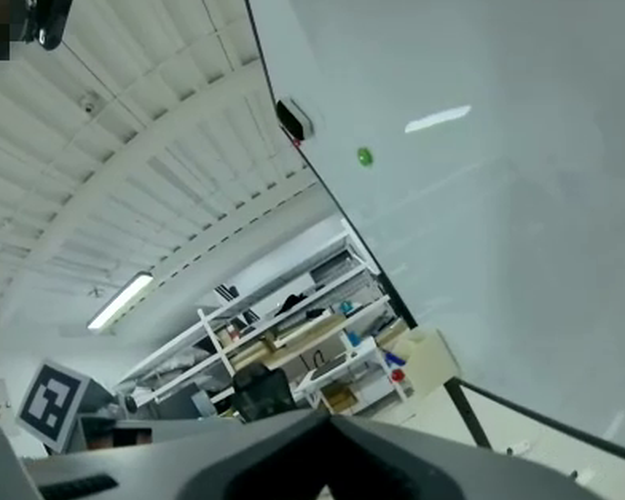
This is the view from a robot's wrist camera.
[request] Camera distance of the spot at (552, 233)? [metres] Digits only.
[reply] 0.165
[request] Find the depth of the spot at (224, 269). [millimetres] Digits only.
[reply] 3365
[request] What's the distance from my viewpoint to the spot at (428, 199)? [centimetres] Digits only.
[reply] 33.4
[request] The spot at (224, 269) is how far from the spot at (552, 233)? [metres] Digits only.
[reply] 3.539
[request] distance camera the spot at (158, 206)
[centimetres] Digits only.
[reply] 234.5
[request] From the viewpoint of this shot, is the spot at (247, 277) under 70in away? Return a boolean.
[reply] False
